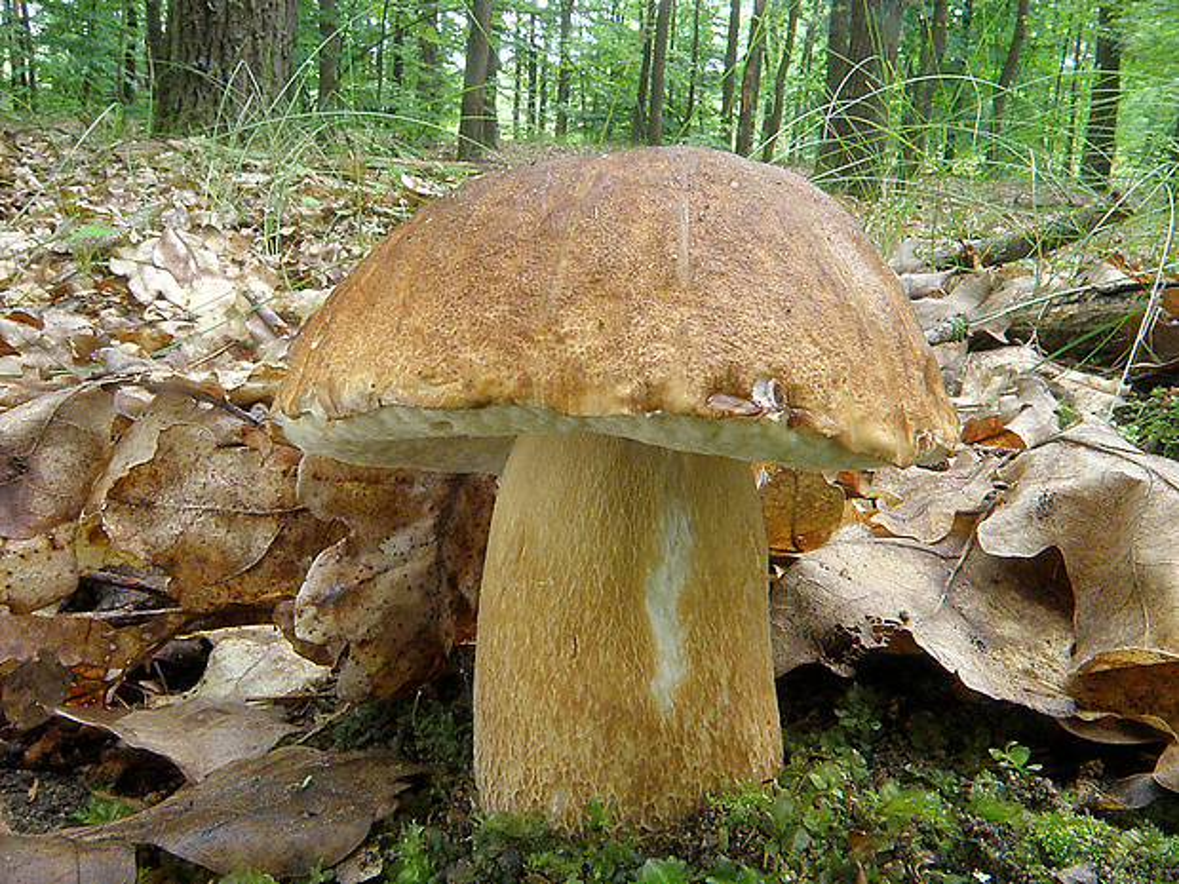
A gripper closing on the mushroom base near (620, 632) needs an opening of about 6 cm.
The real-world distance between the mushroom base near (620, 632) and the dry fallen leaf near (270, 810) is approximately 8 cm.
